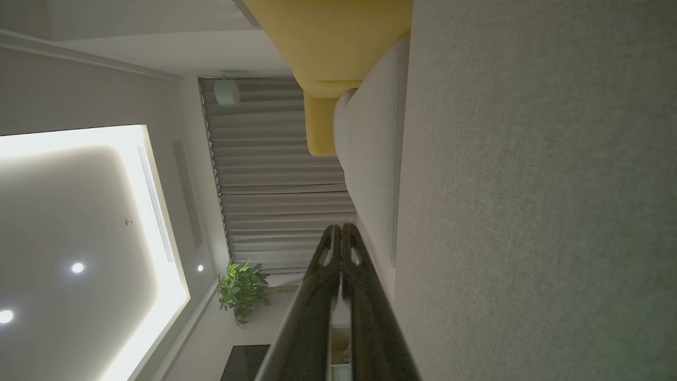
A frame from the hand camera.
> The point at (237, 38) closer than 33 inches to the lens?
no
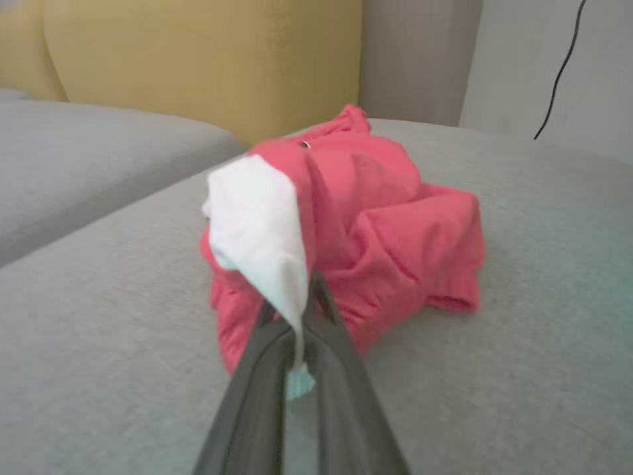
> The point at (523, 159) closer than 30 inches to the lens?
yes
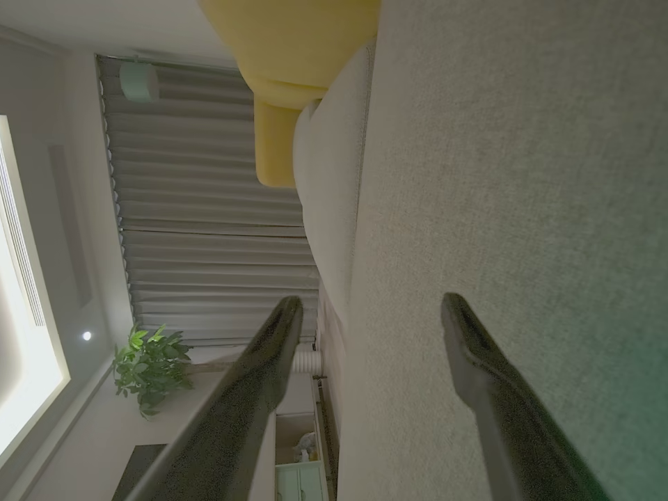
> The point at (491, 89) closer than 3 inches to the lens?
no
